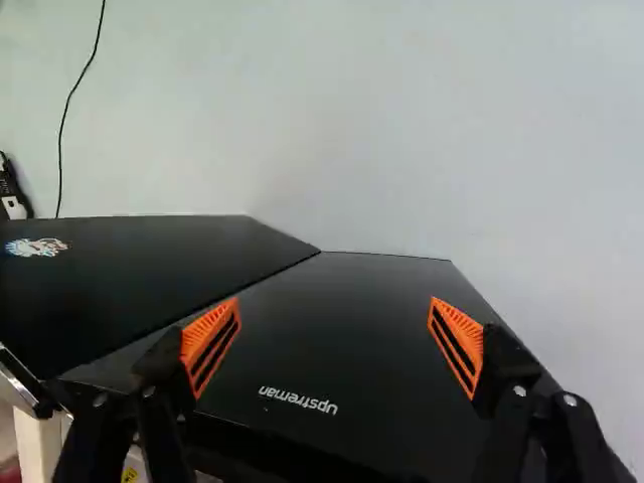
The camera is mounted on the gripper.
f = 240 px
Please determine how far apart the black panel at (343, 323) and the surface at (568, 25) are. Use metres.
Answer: 1.062 m
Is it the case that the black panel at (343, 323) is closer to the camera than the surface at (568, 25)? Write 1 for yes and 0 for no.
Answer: 1
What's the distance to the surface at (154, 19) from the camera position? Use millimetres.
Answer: 1049 mm
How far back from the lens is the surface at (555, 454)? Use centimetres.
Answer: 9.6 cm
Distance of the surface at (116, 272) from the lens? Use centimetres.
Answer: 38.8 cm
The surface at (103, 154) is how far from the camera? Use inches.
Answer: 49.7 in
